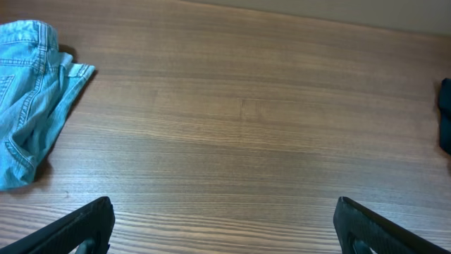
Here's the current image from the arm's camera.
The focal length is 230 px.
If we only count the gripper's forward direction, how far is the denim seen at (43,80) from the fingertips? Answer: 0.307 m
So is the denim seen at (43,80) left of the fingers, or right of them? Answer: left
